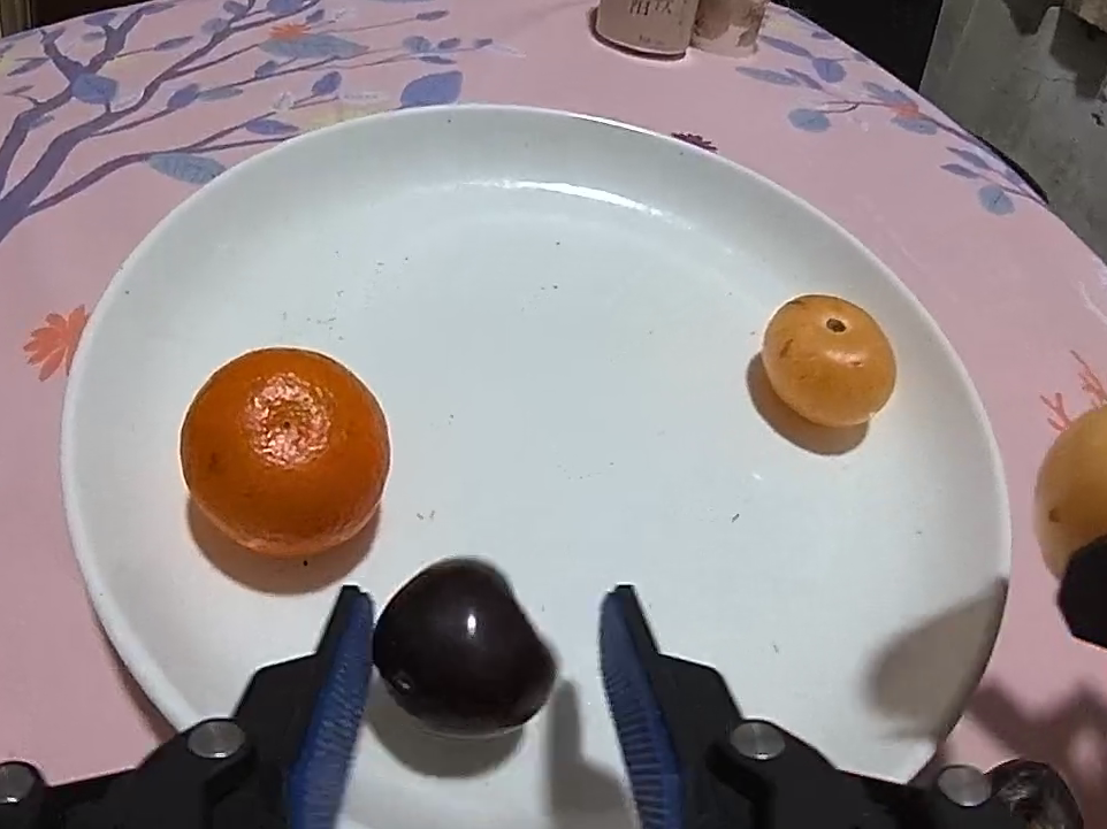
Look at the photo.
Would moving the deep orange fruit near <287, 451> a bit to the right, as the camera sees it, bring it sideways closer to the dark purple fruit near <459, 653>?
yes

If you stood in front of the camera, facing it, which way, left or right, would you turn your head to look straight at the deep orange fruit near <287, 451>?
right

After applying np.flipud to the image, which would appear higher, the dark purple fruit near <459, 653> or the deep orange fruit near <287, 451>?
the dark purple fruit

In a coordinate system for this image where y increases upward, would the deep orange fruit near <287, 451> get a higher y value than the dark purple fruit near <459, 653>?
yes

